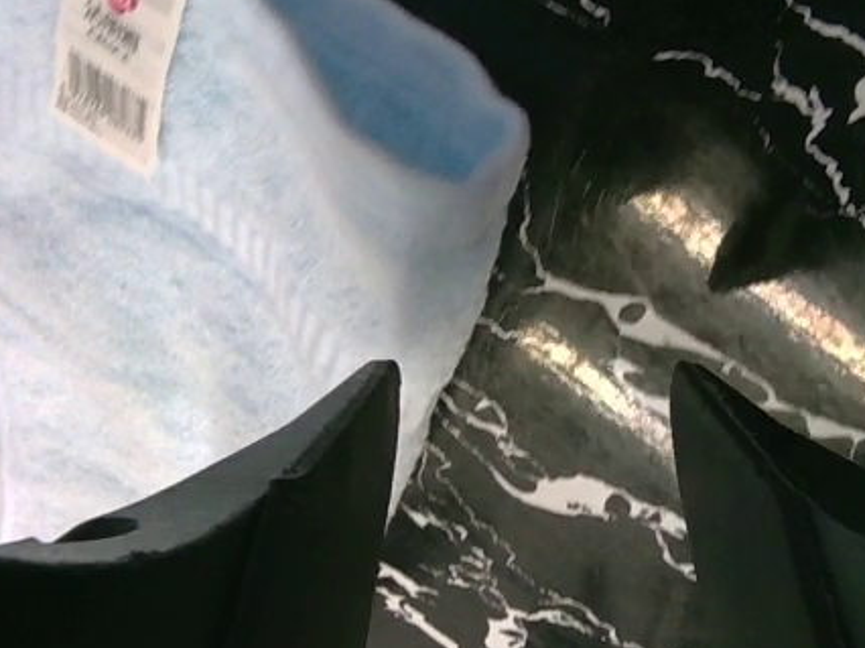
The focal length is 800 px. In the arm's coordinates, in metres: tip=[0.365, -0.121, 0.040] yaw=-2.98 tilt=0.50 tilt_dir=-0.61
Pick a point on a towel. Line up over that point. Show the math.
Towel: at (135, 309)
Where the gripper would land: (586, 299)
Gap right in the image ≈ -0.132 m
Gap up in the image ≈ -0.028 m
Image right, in the arm's axes = (cos(yaw), sin(yaw)) = (cos(-2.98), sin(-2.98)) = (-0.987, -0.161)
Image up, in the arm's axes = (-sin(yaw), cos(yaw)) = (0.161, -0.987)
Move = gap right × image right + gap up × image up = -0.132 × (-0.987, -0.161) + (-0.028) × (0.161, -0.987) = (0.126, 0.049) m
New position = tip + move = (0.365, -0.121) + (0.126, 0.049) = (0.491, -0.072) m
Distance to move = √(0.126² + 0.049²) = 0.135 m
Lined up before moving (within 0.02 m)? 0.135 ≥ 0.02, so no
